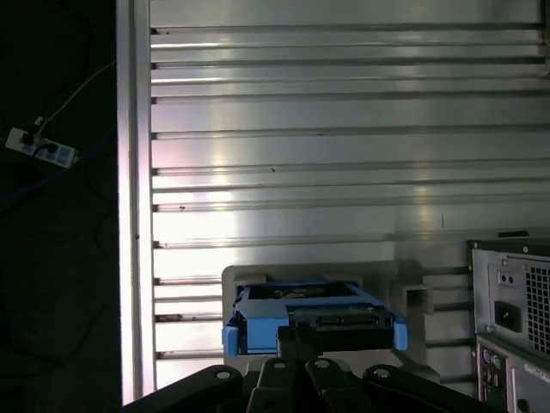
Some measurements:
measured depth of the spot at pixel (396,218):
37.6 centimeters.
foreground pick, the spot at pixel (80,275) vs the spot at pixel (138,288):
The spot at pixel (138,288).
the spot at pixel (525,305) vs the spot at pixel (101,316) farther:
The spot at pixel (101,316).
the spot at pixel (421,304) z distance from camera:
33.9 centimeters.
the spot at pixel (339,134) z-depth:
37.9 centimeters.
